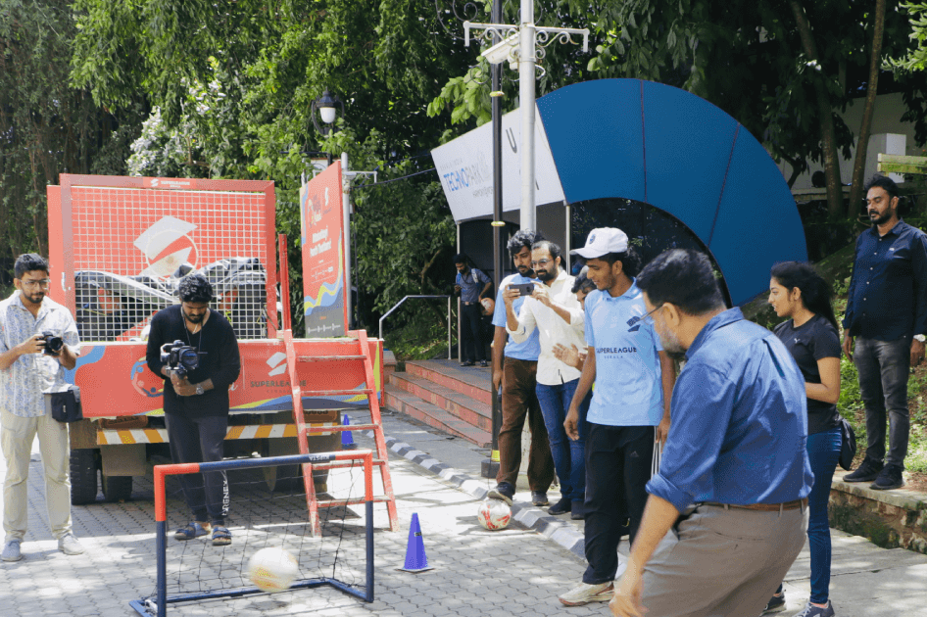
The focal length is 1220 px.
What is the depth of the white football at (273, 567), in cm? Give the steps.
Endpoints: (247, 569), (298, 569)
True span ≈ 28.6 cm
Apparent span = 298 - 247 = 51 px
Distance = focal length * true span / apparent span = 1220 * 28.6 / 51 = 684.2 cm
